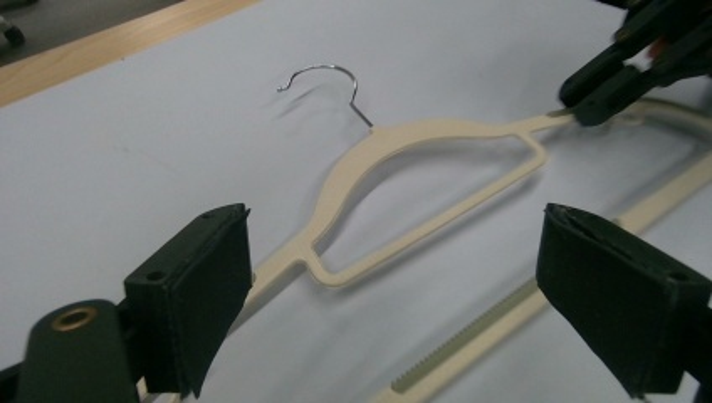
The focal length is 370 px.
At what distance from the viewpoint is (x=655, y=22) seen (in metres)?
0.214

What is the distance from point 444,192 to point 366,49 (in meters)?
0.162

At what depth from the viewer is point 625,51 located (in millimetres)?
225

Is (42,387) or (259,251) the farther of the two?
(259,251)

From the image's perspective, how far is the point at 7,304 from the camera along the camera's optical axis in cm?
16.7

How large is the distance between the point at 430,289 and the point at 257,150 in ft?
0.450

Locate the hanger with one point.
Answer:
[403,133]

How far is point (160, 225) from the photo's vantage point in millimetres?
197

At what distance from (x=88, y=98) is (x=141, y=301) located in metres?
0.266

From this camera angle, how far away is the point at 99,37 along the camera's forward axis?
344 mm

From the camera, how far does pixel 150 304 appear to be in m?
0.062

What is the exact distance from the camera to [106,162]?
223 millimetres

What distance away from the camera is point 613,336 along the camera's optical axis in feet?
0.237

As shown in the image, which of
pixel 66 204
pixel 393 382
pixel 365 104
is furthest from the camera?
pixel 365 104

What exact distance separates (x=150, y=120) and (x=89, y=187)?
2.43 inches

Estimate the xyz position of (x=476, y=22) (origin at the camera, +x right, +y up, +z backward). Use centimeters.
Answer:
(11.5, 17.2, -34.8)

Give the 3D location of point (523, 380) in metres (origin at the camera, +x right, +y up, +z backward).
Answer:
(0.072, -0.077, -0.156)
